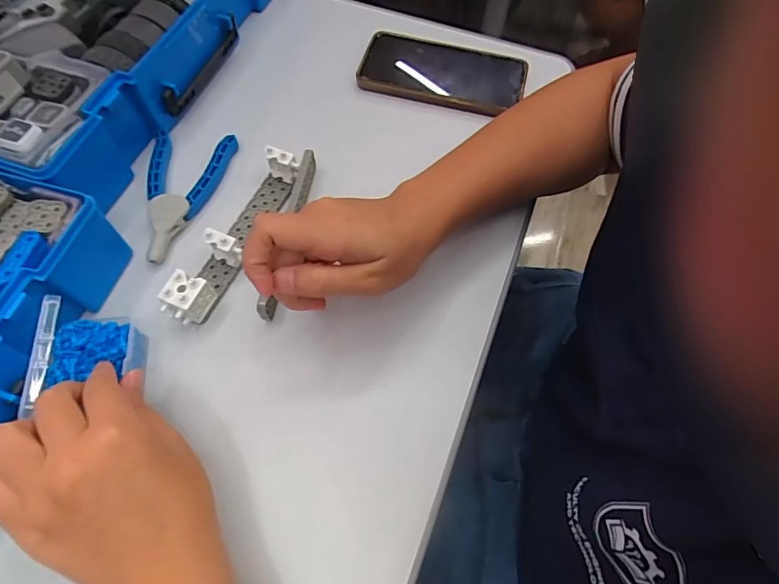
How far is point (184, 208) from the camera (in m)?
0.373
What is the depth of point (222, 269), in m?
0.340
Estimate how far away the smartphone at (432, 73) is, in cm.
44.4
